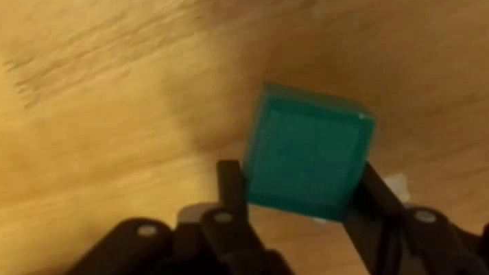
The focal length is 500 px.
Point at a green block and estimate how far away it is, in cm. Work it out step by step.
Pixel: (313, 127)
Endpoints: (249, 139), (364, 166)
Apparent span = √((364 - 249)² + (166 - 139)²) = 118 px
Real span ≈ 3.5 cm
Distance = focal length · real span / apparent span = 500 · 3.5 / 118 = 14.8 cm
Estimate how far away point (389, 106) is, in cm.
19.3
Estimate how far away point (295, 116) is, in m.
0.147
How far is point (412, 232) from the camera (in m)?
0.121
